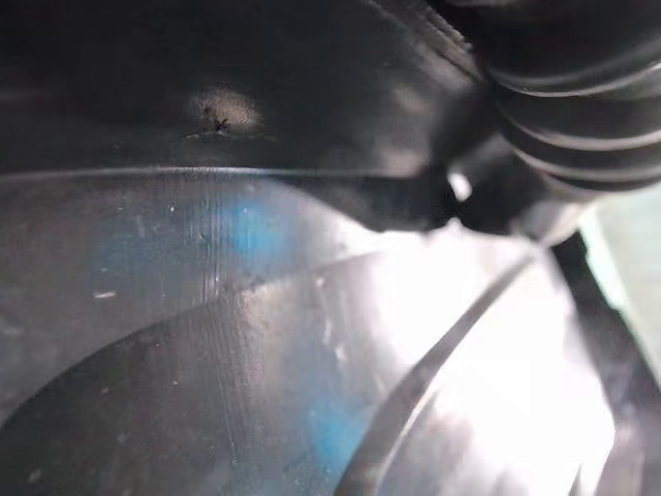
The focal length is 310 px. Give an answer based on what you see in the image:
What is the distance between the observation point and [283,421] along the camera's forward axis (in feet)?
0.237

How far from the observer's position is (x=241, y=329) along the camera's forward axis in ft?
0.242

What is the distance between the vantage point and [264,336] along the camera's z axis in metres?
0.077

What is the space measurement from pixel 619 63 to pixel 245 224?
0.236ft

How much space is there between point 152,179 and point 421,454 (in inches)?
3.91

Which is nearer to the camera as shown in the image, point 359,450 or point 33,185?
point 33,185

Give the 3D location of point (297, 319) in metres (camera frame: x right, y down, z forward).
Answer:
(-0.011, 0.017, 0.082)

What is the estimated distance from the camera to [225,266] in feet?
0.242

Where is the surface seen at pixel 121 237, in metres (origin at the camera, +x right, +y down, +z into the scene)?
(-0.044, -0.004, 0.063)

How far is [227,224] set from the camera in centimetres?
7.5

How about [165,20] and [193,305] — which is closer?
[165,20]

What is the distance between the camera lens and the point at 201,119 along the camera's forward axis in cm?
6.6

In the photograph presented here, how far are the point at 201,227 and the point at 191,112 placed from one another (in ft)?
0.079

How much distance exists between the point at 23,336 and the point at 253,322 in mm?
40

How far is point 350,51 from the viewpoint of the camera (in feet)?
0.188

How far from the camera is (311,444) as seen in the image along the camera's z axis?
74 mm

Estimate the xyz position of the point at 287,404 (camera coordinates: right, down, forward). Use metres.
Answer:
(-0.012, 0.035, 0.074)

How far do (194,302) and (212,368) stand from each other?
15 mm

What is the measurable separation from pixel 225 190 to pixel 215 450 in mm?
57

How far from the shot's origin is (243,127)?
71mm
